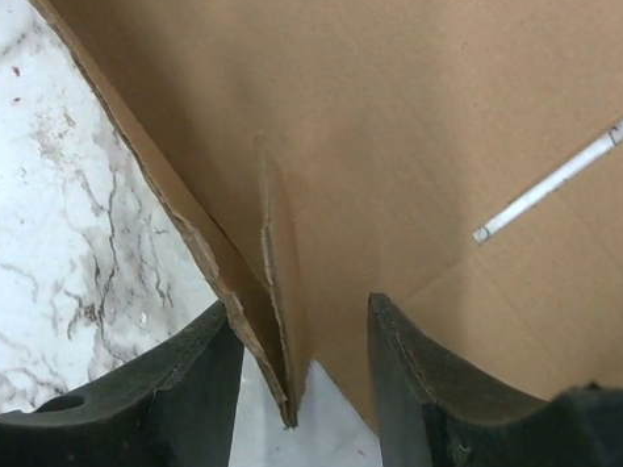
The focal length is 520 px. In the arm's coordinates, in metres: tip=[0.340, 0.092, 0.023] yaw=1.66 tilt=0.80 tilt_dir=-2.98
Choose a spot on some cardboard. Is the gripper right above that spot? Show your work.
Cardboard: pixel (334, 92)
Spot straight below the gripper: (304, 305)
Error right in the image ≈ 0.010 m
Error up in the image ≈ 0.062 m
Image right, in the arm's axes = (cos(yaw), sin(yaw)) = (cos(1.66), sin(1.66)) = (-0.089, 0.996)
Image up, in the arm's axes = (-sin(yaw), cos(yaw)) = (-0.996, -0.089)
Move = error right * image right + error up * image up = 0.010 * (-0.089, 0.996) + 0.062 * (-0.996, -0.089) = (-0.063, 0.004) m
Target = tip + move = (0.340, 0.092) + (-0.063, 0.004) = (0.277, 0.096) m
Length of the move = sqrt((-0.063)^2 + 0.004^2) = 0.063 m
Lined up (within 0.02 m)? 0.063 >= 0.02, so no
